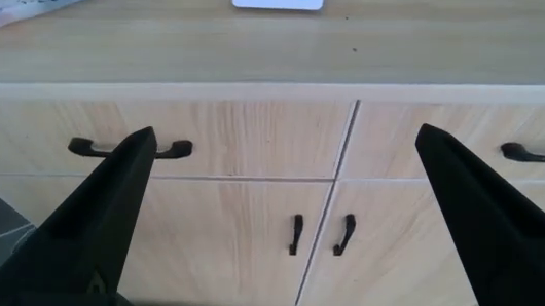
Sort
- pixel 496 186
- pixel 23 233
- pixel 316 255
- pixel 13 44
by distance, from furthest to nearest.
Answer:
pixel 23 233 → pixel 316 255 → pixel 13 44 → pixel 496 186

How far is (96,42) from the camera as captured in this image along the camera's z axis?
325 millimetres

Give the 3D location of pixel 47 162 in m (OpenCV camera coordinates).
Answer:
(-0.268, 0.012, 0.392)

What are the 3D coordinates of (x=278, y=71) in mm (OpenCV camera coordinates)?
(5, -76, 314)

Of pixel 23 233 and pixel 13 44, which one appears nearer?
pixel 13 44

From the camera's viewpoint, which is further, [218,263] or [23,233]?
[23,233]

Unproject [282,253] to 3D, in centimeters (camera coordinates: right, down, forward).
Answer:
(2.1, 21.2, 70.8)

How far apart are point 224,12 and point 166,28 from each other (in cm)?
6.6

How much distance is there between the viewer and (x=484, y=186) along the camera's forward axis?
96 mm

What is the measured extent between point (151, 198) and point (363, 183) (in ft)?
0.995

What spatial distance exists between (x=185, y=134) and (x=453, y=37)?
30.4cm

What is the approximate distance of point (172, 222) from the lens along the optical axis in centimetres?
55.8

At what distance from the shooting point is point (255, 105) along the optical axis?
1.066ft

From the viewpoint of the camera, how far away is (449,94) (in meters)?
0.330

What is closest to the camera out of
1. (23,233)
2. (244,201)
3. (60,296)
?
(60,296)

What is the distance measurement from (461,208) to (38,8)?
1.331 ft

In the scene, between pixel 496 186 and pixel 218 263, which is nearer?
pixel 496 186

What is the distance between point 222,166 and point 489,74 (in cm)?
30.3

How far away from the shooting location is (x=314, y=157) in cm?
40.9

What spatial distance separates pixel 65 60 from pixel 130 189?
0.277 meters

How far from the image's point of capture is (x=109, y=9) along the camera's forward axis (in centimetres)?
35.8

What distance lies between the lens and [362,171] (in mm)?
444

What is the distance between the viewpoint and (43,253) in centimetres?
6.9
